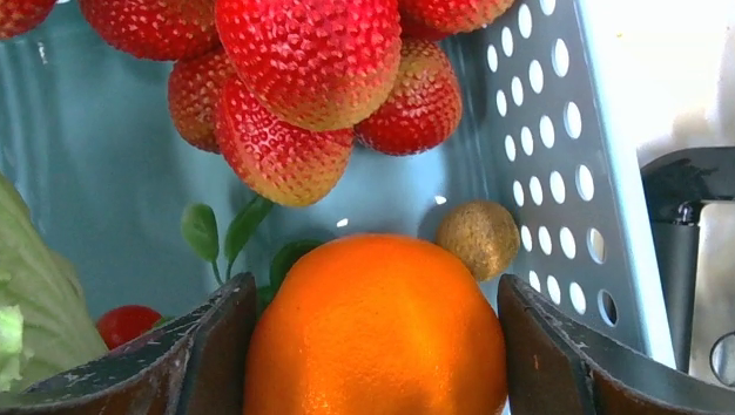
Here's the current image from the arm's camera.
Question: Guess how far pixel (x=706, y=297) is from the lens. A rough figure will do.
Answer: 18 centimetres

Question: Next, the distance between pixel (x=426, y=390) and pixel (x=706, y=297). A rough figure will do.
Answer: 14 centimetres

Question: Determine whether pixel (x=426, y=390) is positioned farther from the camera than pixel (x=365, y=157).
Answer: No

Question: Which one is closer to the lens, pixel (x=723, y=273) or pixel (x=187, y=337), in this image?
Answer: Pixel (x=187, y=337)

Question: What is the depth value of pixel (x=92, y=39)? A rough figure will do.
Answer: 18 centimetres

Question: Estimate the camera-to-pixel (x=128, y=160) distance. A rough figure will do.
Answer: 18 centimetres

